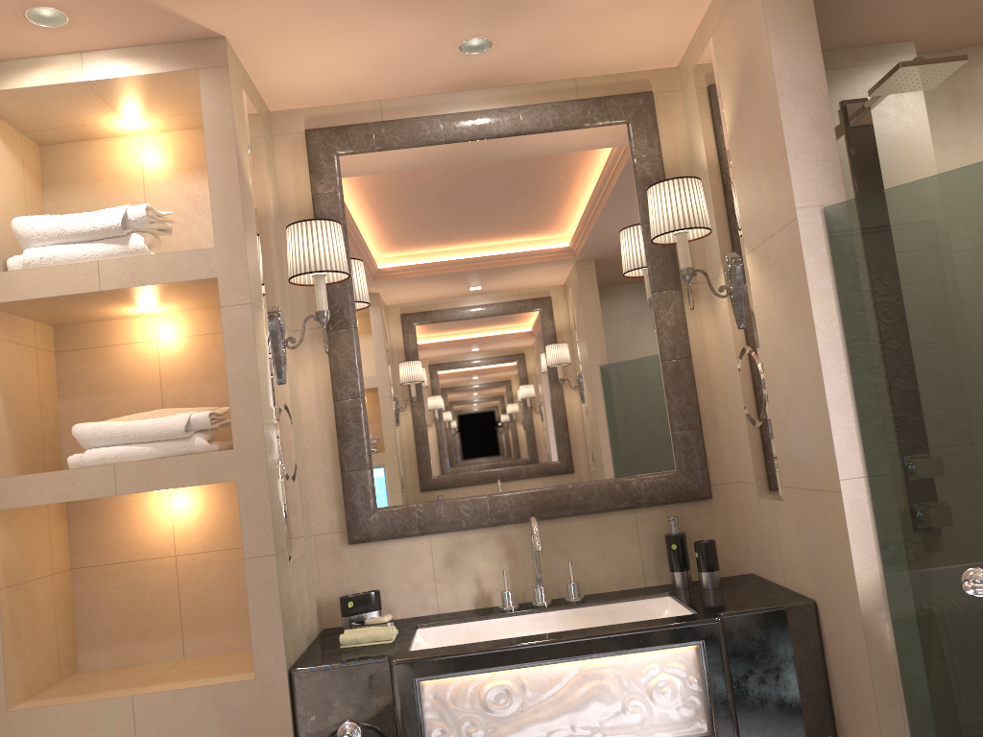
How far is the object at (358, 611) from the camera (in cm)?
250.6
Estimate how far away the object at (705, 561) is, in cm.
248.8
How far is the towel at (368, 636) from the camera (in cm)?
231.1
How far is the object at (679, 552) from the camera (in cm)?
255.8
